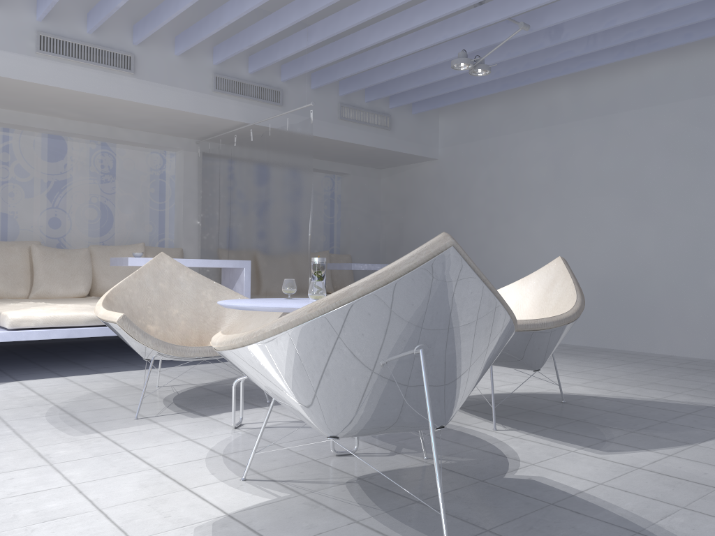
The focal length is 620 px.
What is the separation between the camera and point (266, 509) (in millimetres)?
1715

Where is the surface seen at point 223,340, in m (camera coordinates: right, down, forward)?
(-0.37, 0.20, 1.69)

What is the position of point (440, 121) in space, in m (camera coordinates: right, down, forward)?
(0.98, -1.72, 7.24)

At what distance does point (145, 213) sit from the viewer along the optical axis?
6.23 meters

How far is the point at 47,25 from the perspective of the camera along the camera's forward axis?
14.9 feet

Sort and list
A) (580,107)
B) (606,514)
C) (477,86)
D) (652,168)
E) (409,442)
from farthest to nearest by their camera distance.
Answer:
(477,86) > (580,107) > (652,168) > (409,442) > (606,514)

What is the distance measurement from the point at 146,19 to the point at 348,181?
346 centimetres

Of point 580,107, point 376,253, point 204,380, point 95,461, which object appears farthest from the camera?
point 376,253

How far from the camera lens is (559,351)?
17.6 ft

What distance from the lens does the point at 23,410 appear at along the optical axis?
287 cm

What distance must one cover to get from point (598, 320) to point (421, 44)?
2.95m

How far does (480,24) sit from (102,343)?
411 cm

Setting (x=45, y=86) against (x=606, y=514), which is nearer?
(x=606, y=514)

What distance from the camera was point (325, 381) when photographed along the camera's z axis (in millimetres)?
1575

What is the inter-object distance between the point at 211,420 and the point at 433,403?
4.44ft

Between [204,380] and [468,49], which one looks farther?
[468,49]

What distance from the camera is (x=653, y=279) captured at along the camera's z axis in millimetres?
5330

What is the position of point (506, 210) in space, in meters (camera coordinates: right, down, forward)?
(1.57, -0.61, 6.51)

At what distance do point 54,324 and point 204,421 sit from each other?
4.88 ft

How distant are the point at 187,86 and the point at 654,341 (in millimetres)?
4541

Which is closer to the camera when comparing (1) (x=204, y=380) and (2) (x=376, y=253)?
(1) (x=204, y=380)

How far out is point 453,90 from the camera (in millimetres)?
6053

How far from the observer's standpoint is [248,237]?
5.55m
